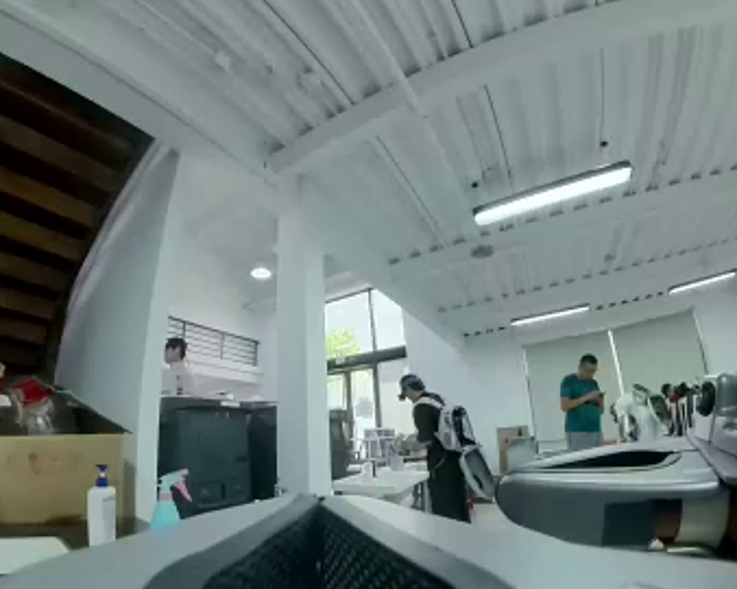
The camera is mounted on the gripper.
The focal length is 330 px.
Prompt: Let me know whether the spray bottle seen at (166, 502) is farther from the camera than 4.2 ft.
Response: No

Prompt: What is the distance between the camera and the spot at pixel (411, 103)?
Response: 5.4 ft

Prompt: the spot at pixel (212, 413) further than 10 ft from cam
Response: No

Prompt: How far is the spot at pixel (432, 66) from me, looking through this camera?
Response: 5.4 ft

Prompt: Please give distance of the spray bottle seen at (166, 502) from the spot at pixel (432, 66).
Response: 7.2 ft

